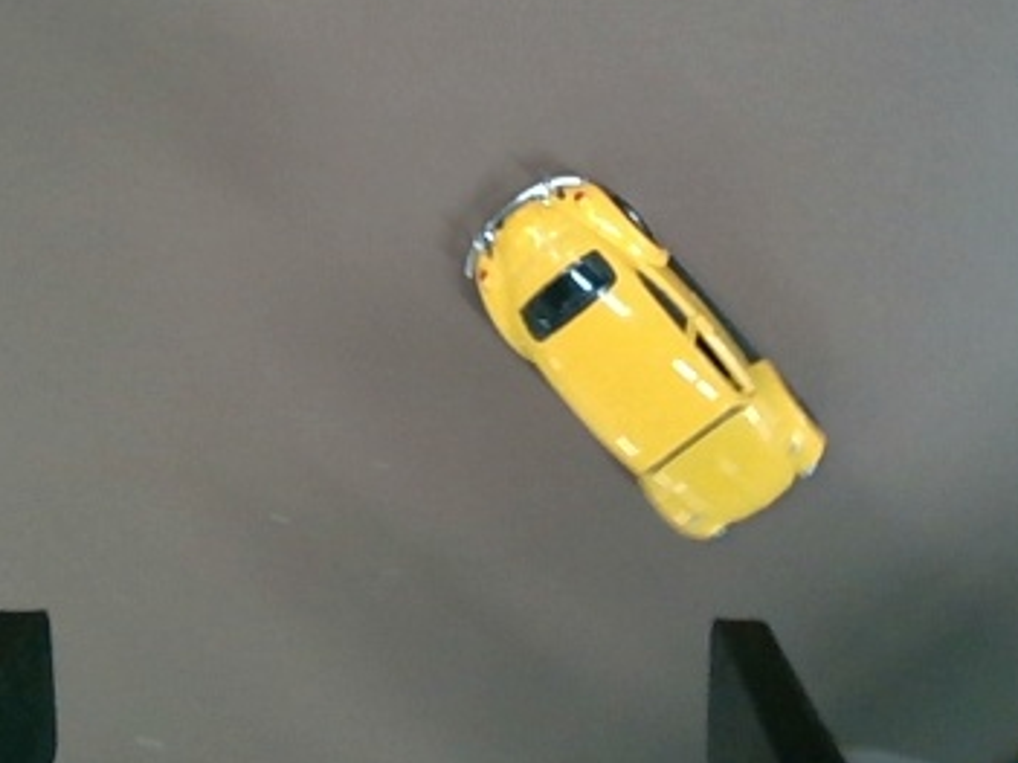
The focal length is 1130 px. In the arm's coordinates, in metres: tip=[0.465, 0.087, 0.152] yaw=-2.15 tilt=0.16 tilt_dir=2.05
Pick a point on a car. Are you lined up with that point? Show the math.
Car: pixel (648, 361)
Going straight down, the gripper lands at: (465, 312)
Gap right in the picture ~ 0.046 m
Gap up in the picture ~ 0.004 m
Picture right, in the arm's axes = (cos(yaw), sin(yaw)) = (cos(-2.15), sin(-2.15)) = (-0.547, -0.837)
Picture up, in the arm's axes = (-sin(yaw), cos(yaw)) = (0.837, -0.547)
Move = gap right * picture right + gap up * picture up = 0.046 * (-0.547, -0.837) + 0.004 * (0.837, -0.547) = (-0.022, -0.041) m
Goal = tip + move = (0.465, 0.087) + (-0.022, -0.041) = (0.443, 0.046) m
Length of the move = sqrt((-0.022)**2 + (-0.041)**2) = 0.047 m
Lined up (within 0.02 m)? 0.047 >= 0.02, so no
